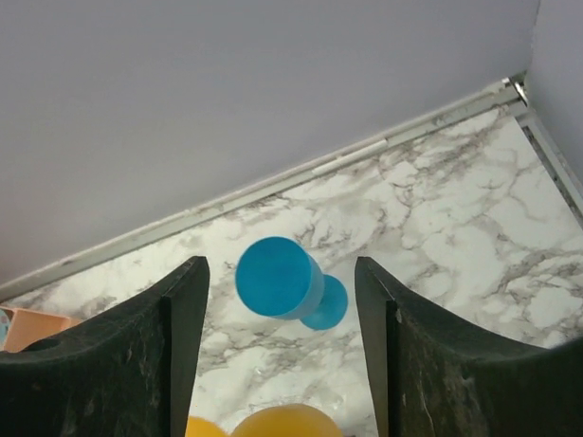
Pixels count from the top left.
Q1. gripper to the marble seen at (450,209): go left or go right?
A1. right

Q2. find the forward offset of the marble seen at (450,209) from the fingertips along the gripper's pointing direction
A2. 10.7 in

